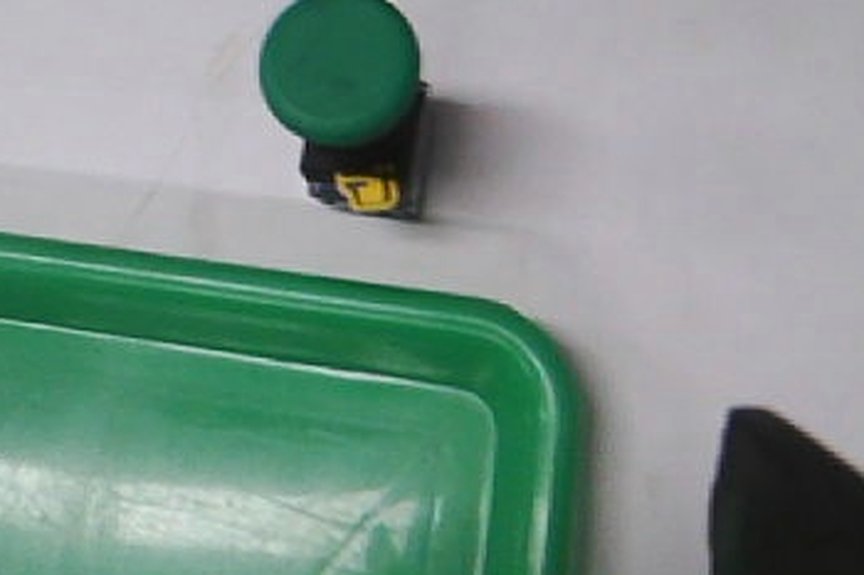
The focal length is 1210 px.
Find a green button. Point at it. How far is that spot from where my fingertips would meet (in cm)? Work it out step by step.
Where the fingertips would meet: at (364, 519), depth: about 11.7 cm
Green button: at (336, 65), depth: about 28.0 cm
Forward = object depth - fingertip depth = 28.0 - 11.7 = 16.3 cm
Right of the fingertips: about -0.2 cm
Down from the fingertips: about -6.0 cm
Straight-line distance = sqrt(forward^2 + right^2 + down^2) = sqrt(16.3^2 + (-0.2)^2 + (-6.0)^2) = 17.4 cm
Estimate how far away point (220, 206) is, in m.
0.354
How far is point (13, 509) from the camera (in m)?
0.336
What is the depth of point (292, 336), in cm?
32.7
